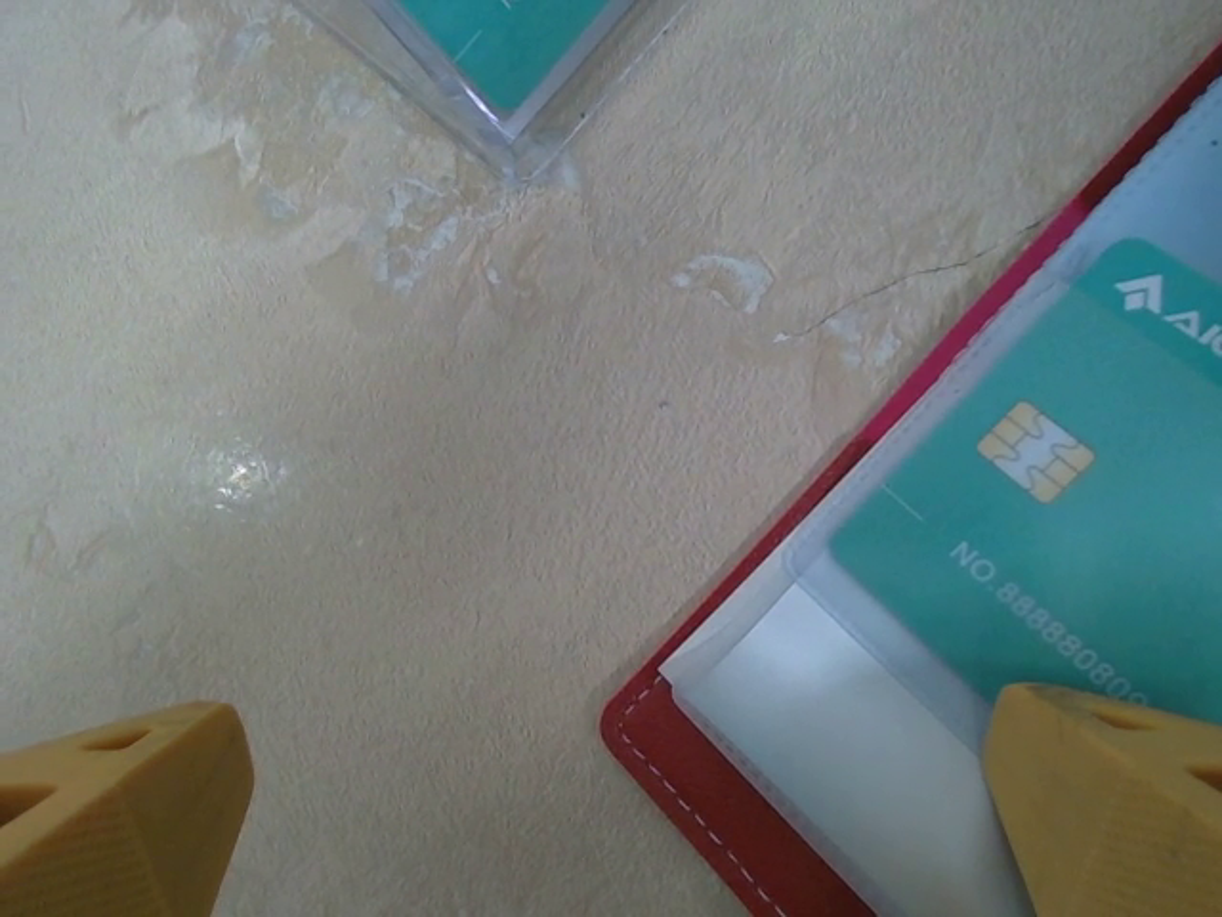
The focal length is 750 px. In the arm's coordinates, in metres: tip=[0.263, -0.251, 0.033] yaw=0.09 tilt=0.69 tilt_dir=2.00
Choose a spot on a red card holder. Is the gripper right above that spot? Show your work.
Red card holder: pixel (745, 839)
Going straight down, the gripper lands at: (641, 706)
Error right in the picture ≈ 0.014 m
Error up in the picture ≈ -0.017 m
Picture right, in the arm's axes = (cos(yaw), sin(yaw)) = (cos(0.09), sin(0.09)) = (0.996, 0.090)
Picture up, in the arm's axes = (-sin(yaw), cos(yaw)) = (-0.090, 0.996)
Move = error right × picture right + error up × picture up = 0.014 × (0.996, 0.090) + (-0.017) × (-0.090, 0.996) = (0.015, -0.016) m
Goal = tip + move = (0.263, -0.251) + (0.015, -0.016) = (0.278, -0.267) m
Distance to move = √(0.015² + (-0.016)²) = 0.022 m
Lined up (within 0.02 m)? 0.022 ≥ 0.02, so no
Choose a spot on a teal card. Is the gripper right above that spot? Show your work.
Teal card: pixel (1041, 539)
Going straight down, the gripper lands at: (641, 706)
Error right in the picture ≈ 0.053 m
Error up in the picture ≈ 0.023 m
Picture right, in the arm's axes = (cos(yaw), sin(yaw)) = (cos(0.09), sin(0.09)) = (0.996, 0.090)
Picture up, in the arm's axes = (-sin(yaw), cos(yaw)) = (-0.090, 0.996)
Move = error right × picture right + error up × picture up = 0.053 × (0.996, 0.090) + 0.023 × (-0.090, 0.996) = (0.051, 0.028) m
Goal = tip + move = (0.263, -0.251) + (0.051, 0.028) = (0.314, -0.223) m
Distance to move = √(0.051² + 0.028²) = 0.058 m
Lined up (within 0.02 m)? 0.058 ≥ 0.02, so no
